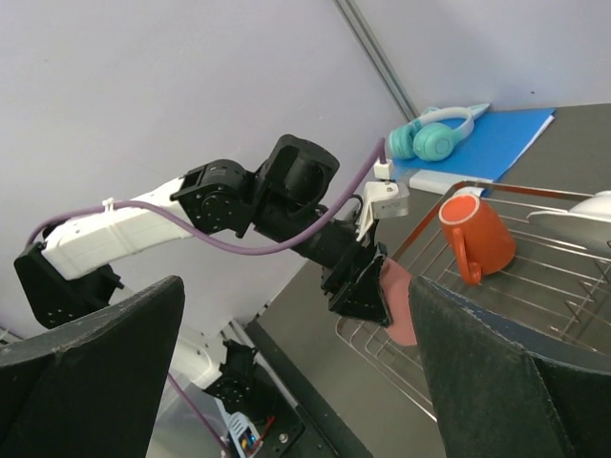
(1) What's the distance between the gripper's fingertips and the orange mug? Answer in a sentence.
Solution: Distance from the claw tips to the orange mug is estimated at 431 millimetres.
